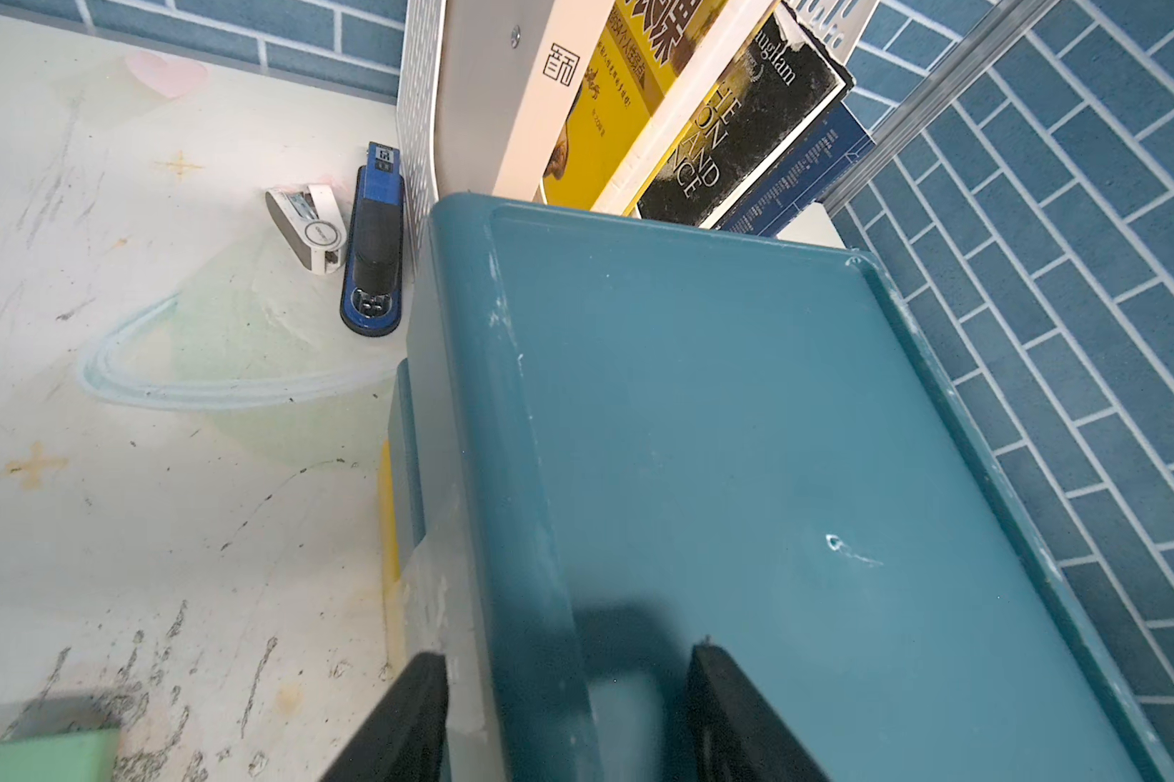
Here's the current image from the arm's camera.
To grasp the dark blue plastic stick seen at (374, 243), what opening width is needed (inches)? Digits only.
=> 1.4
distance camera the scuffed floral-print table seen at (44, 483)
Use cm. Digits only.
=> 24.6
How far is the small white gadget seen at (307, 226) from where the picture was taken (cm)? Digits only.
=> 34.2
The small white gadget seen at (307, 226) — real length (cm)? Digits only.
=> 6.8
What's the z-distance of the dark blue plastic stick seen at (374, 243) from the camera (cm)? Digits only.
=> 33.2
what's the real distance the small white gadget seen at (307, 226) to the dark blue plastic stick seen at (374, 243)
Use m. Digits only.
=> 0.055
